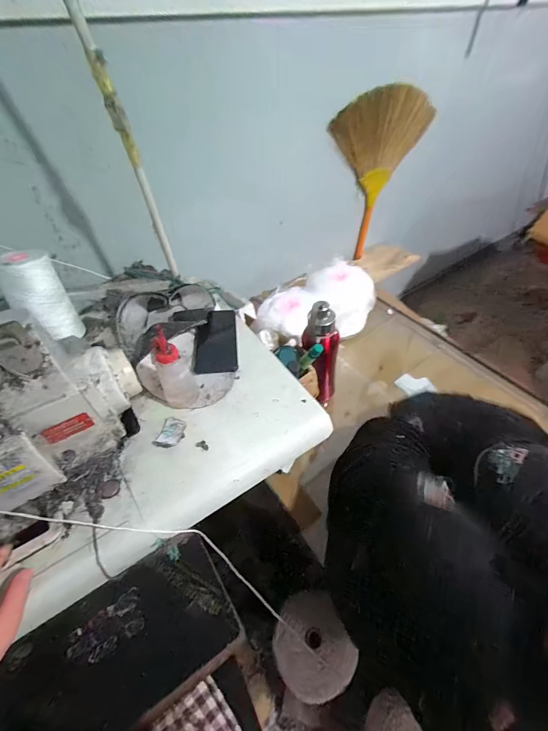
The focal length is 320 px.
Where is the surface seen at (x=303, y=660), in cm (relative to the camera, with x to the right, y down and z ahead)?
(6.3, 63.4, 68.7)

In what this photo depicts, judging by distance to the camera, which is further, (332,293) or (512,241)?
(512,241)

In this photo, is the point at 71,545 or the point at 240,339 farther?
the point at 240,339

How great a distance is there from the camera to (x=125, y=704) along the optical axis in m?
0.323

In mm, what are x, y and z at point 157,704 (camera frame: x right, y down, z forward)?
(-119, 346, 326)

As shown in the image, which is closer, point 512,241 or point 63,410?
point 63,410

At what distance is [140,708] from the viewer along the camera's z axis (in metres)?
0.322

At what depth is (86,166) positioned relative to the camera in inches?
27.19

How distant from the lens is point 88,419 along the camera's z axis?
0.424 metres

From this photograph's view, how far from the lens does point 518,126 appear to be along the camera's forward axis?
5.209 ft

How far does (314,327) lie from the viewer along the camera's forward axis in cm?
62.5

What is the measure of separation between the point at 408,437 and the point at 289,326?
36.2 centimetres

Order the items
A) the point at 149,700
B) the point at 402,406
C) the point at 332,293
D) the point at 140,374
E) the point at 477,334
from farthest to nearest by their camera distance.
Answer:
the point at 477,334, the point at 332,293, the point at 402,406, the point at 140,374, the point at 149,700

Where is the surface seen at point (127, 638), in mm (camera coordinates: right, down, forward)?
(-165, 307, 360)

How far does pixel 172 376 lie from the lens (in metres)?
0.472

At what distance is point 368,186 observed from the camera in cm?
113.6

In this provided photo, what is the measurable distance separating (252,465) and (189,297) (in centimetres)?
42.4

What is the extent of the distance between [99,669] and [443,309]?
1823 mm

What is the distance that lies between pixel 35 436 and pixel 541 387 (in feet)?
6.084

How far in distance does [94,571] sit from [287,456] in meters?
0.280

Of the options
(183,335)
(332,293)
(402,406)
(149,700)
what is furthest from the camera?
(332,293)

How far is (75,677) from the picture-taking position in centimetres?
33.9

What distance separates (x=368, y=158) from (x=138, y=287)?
0.879 metres
